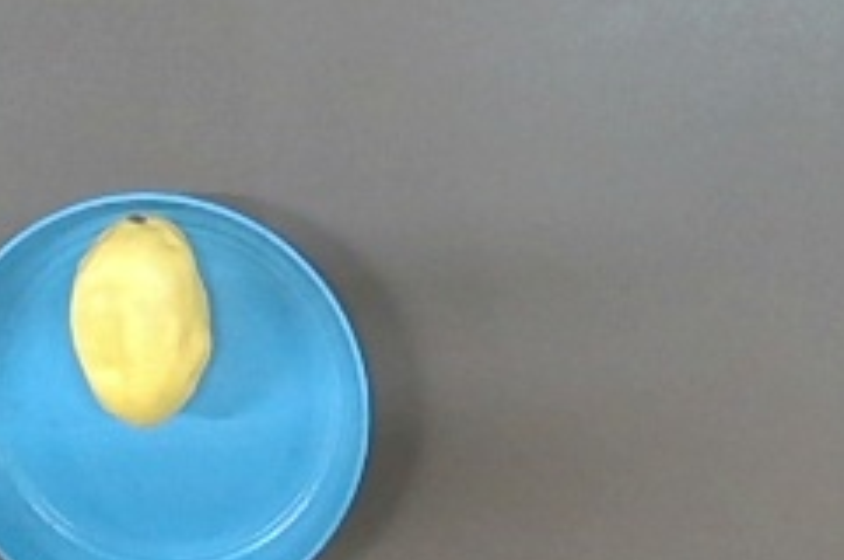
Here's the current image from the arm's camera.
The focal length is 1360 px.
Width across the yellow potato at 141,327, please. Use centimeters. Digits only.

5.4

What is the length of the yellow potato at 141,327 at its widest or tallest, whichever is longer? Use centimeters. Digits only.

8.6

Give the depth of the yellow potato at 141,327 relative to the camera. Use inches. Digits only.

22.3

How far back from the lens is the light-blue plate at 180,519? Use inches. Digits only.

24.7

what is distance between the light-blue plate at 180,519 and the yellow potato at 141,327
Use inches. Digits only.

4.5

